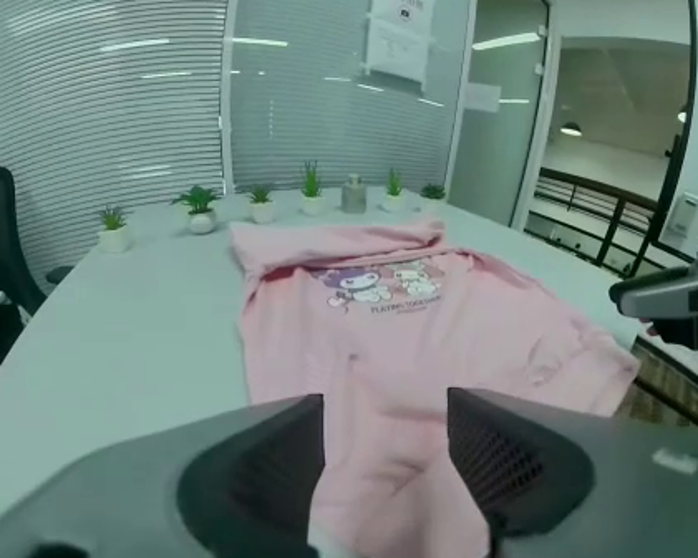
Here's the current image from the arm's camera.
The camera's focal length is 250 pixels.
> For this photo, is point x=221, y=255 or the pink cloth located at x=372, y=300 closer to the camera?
pink cloth located at x=372, y=300
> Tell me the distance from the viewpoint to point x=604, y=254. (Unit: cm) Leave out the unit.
133.2
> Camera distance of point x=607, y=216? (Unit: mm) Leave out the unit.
1294
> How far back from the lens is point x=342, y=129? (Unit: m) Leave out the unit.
0.951
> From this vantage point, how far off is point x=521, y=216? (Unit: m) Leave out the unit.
1.776
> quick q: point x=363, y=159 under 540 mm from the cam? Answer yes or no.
no
